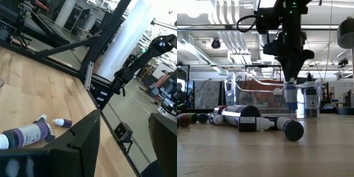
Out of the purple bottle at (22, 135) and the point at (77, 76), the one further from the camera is the point at (77, 76).
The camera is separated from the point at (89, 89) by 78.4 centimetres.
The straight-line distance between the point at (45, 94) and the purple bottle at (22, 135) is 25.6 centimetres.
